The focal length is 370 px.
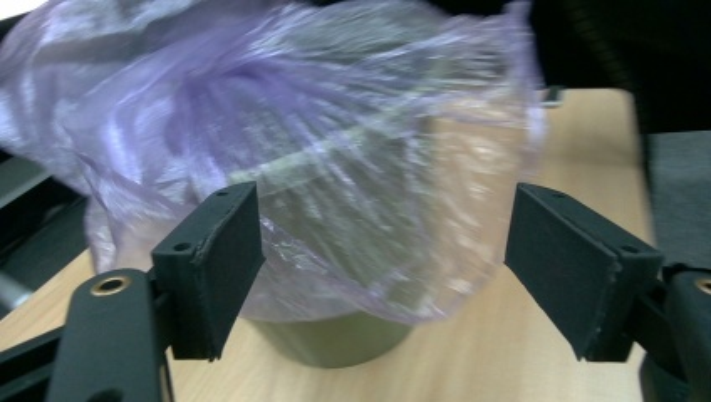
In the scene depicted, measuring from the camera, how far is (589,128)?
0.43 metres

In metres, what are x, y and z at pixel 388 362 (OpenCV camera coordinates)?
(0.025, 0.122, 0.274)

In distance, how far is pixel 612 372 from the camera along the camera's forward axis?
0.776ft

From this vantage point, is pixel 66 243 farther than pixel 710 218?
Yes

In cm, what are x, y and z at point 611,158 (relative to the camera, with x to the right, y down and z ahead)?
(27.4, -4.6, 38.7)

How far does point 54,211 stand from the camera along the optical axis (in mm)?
1835

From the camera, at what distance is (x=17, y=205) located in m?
1.71

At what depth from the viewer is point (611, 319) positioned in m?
0.07

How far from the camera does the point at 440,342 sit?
277mm

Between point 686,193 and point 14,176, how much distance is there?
2.58 meters

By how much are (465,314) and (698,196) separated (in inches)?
52.92

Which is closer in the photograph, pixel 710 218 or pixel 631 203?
pixel 631 203

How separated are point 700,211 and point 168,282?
60.00 inches

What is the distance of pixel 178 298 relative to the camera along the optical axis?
71 millimetres

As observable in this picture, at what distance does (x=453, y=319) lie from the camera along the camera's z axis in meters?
0.29

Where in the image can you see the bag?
[321, 126]

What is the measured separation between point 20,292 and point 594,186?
1.89 m

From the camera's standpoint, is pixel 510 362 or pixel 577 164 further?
pixel 577 164
